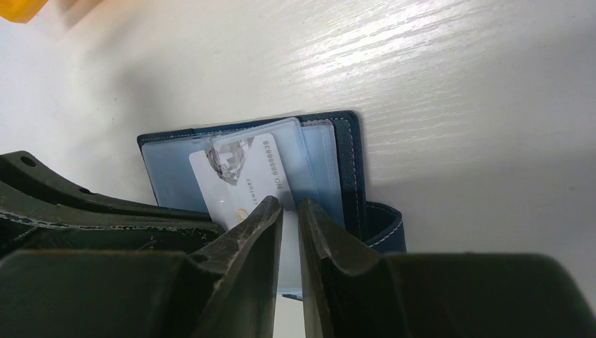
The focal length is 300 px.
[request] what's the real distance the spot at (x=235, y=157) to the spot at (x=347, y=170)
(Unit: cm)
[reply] 5.8 cm
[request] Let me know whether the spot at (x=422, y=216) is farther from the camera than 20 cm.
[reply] no
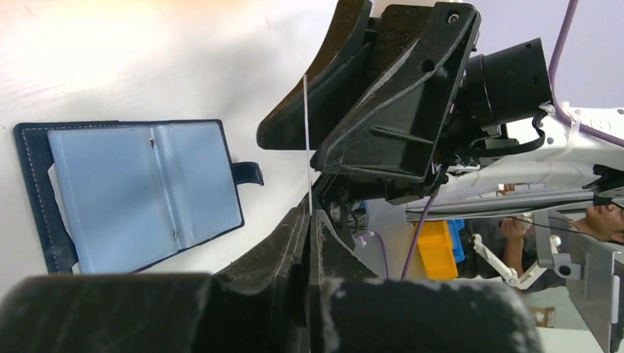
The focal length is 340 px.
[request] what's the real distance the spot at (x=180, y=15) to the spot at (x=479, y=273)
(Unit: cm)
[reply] 141.5 cm
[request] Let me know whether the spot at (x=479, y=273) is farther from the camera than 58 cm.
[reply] yes
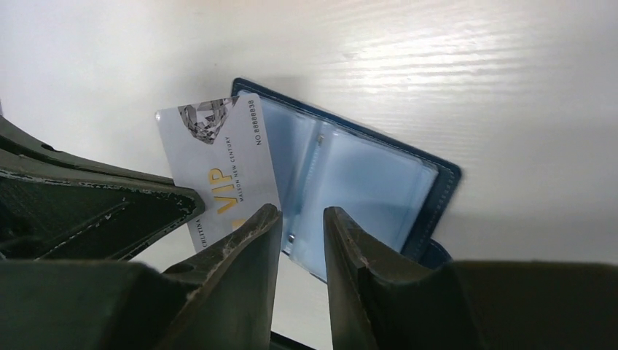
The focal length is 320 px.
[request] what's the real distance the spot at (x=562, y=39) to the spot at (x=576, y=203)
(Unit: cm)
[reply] 6.9 cm
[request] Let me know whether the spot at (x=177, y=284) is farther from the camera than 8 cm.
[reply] no
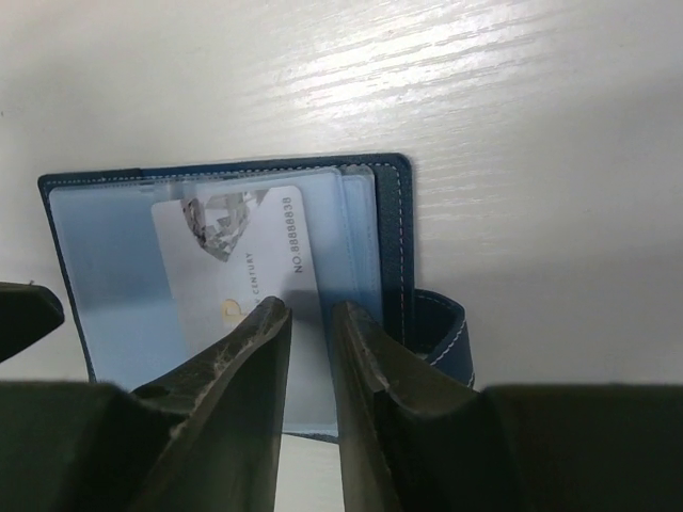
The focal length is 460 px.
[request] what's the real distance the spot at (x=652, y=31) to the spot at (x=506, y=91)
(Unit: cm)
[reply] 3.3 cm
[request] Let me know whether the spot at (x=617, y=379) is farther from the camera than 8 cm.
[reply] yes
